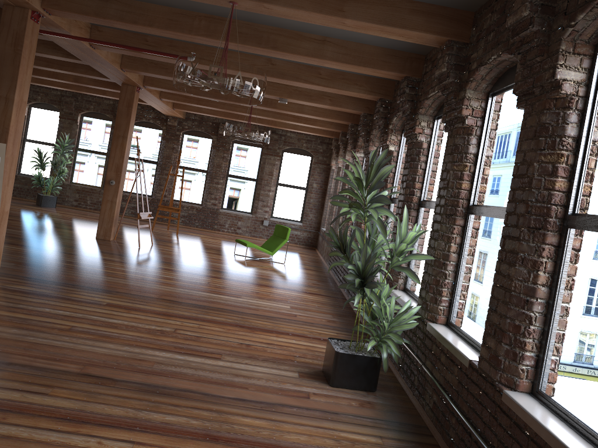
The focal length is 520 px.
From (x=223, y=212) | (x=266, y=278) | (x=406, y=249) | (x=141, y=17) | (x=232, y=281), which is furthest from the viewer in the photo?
(x=223, y=212)

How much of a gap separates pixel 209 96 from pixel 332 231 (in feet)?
5.69

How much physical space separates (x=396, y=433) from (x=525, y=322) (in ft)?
4.50

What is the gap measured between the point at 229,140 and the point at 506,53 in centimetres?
1190

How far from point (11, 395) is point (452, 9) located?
4439 millimetres

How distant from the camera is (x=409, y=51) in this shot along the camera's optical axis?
19.4 ft

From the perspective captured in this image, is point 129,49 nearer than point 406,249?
No

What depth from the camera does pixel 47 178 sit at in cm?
1497

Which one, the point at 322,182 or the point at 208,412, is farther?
the point at 322,182

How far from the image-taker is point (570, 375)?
8.68 ft

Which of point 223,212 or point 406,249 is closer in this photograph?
point 406,249

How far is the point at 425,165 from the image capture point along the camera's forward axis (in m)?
5.85

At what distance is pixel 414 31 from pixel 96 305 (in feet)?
14.0

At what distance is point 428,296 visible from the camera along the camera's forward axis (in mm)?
4530

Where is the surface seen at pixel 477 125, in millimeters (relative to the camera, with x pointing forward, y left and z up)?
(4376, -1509, 630)

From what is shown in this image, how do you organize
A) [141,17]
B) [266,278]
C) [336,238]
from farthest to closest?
[266,278] > [141,17] > [336,238]

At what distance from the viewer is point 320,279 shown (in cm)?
993

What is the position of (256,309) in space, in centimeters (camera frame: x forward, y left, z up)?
(669, 55, -142)

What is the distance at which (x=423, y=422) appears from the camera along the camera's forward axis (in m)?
4.00

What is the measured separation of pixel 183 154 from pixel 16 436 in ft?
41.7

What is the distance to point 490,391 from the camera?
310 centimetres

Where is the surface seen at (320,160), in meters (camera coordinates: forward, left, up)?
(15.13, -0.64, 1.15)

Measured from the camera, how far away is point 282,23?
569 cm
